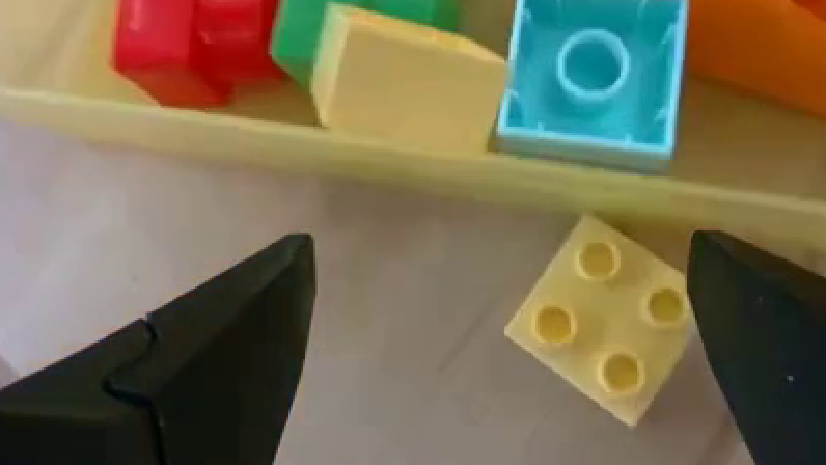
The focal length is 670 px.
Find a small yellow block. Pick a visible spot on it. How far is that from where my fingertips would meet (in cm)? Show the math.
Where the fingertips would meet: pixel (505, 258), depth: about 11.0 cm
Small yellow block: pixel (602, 316), depth: about 13.8 cm
Ahead = object depth - fingertip depth = 13.8 - 11.0 = 2.8 cm
Right of the fingertips: about 2.3 cm
Down from the fingertips: about 1.7 cm
Distance = sqrt(ahead^2 + right^2 + down^2) = sqrt(2.8^2 + 2.3^2 + 1.7^2) = 4.0 cm
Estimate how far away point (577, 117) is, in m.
0.126
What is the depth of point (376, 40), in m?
0.123
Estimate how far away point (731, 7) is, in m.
0.132
